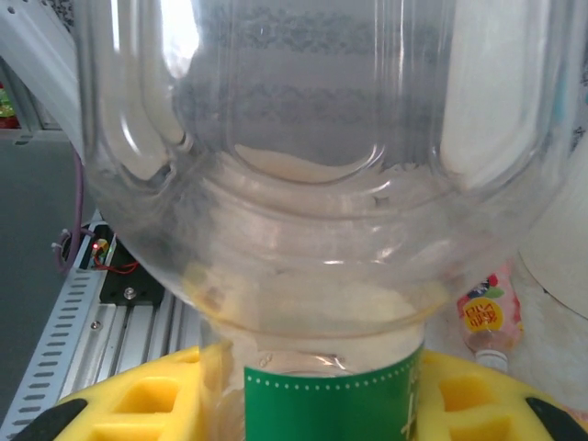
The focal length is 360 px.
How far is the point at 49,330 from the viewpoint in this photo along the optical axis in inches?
15.50

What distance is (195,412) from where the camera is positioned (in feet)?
0.198

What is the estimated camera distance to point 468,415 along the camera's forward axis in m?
0.058

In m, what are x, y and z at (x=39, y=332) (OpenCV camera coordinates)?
(-0.284, 0.120, 0.399)

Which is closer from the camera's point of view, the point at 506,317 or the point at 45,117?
the point at 506,317

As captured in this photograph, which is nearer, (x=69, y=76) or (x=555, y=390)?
(x=69, y=76)

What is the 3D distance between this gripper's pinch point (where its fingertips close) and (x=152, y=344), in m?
0.352

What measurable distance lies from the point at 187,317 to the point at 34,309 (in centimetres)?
17.9

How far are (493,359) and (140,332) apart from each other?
385 millimetres

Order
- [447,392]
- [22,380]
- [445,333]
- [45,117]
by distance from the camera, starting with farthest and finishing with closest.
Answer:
[45,117] → [445,333] → [22,380] → [447,392]

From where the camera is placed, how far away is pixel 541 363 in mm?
431

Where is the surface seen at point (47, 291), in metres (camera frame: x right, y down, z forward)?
(-0.301, 0.082, 0.436)

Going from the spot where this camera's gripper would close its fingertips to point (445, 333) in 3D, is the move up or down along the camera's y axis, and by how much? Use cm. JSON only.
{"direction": "down", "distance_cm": 10.0}

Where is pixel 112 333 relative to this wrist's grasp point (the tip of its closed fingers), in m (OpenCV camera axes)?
(-0.202, 0.085, 0.305)

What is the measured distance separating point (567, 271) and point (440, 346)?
0.215m

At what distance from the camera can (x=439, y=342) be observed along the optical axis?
0.438 metres

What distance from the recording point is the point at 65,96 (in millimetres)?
341

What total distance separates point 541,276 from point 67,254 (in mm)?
661

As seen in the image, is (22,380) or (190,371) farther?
(22,380)

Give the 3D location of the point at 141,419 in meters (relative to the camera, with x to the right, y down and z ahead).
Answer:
(-0.025, 0.032, 0.058)

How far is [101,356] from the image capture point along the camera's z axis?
377 mm

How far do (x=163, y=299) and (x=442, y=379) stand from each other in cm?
42.2

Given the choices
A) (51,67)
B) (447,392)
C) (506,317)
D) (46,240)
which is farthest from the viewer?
(46,240)

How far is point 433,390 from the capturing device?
0.067 meters

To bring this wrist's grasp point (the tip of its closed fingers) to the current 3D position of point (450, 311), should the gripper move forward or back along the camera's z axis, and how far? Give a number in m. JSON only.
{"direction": "forward", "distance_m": 0.381}

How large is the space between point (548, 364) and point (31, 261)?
26.02 inches

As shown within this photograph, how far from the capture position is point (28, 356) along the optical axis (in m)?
0.379
